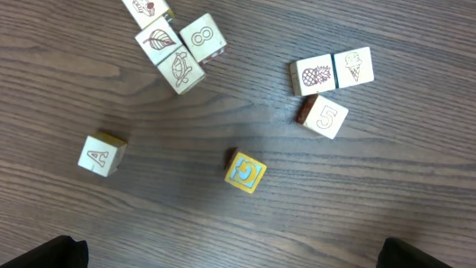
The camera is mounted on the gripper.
Q1. How much jaw opening does the yellow cube near (247, 169) require, in cm? Digits only.
A1. 3.1

Q2. Looking at this photo, what's the depth of the yellow cube near (247, 169), in cm? Digits only.
A2. 26.5

